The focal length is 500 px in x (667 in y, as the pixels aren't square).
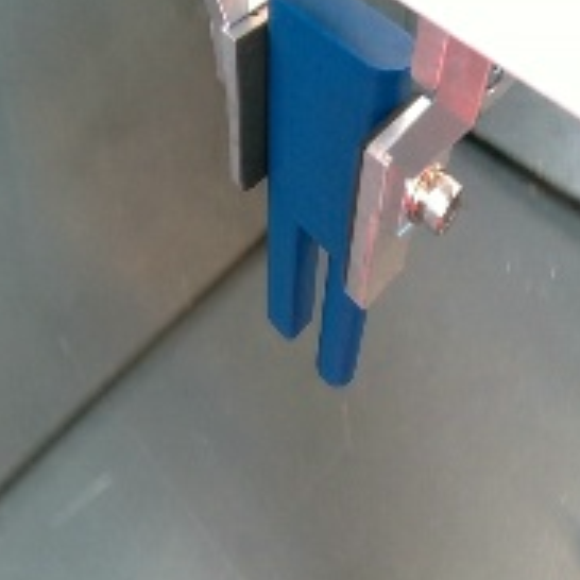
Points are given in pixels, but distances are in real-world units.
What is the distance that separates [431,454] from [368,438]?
30 millimetres

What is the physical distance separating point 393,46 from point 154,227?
16.9 centimetres

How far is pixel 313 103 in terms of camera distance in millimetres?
126

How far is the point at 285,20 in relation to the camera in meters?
0.12

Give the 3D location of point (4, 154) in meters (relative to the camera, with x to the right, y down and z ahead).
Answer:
(-0.125, -0.045, 0.217)

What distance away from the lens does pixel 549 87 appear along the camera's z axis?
0.07m

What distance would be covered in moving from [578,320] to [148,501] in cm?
23.0

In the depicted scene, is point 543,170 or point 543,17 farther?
point 543,170

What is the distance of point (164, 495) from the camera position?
0.723 ft

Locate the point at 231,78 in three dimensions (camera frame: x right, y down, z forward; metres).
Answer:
(-0.016, -0.042, 0.132)

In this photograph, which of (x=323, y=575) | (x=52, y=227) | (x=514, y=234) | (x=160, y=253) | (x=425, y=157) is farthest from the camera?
(x=514, y=234)

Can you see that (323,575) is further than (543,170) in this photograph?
No

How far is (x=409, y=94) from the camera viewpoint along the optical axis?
0.11m

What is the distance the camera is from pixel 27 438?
0.723 feet

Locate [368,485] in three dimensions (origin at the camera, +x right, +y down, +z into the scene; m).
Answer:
(0.035, 0.066, 0.223)

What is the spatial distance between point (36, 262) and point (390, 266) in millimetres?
170

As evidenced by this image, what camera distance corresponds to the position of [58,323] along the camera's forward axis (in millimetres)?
228

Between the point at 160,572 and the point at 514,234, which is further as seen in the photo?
the point at 514,234

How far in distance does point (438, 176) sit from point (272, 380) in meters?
0.16

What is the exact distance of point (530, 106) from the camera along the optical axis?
0.31 m

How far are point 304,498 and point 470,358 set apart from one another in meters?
0.10

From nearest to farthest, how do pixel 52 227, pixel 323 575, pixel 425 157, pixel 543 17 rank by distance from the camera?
pixel 543 17, pixel 425 157, pixel 323 575, pixel 52 227

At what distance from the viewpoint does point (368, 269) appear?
0.12 metres
